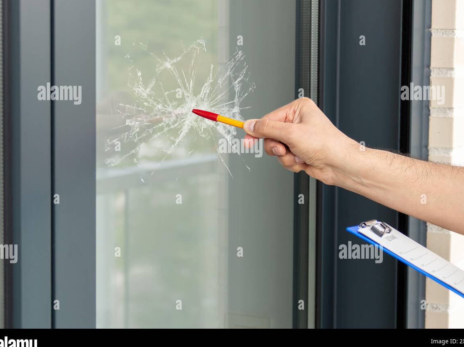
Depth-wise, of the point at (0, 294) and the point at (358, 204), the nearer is the point at (0, 294).
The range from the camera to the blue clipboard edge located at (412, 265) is 1036 mm.
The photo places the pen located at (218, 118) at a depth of 1101 mm.
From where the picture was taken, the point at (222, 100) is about 1196 mm away.
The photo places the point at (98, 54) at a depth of 1063 mm.
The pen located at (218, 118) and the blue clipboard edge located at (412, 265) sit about 314 mm from each other.
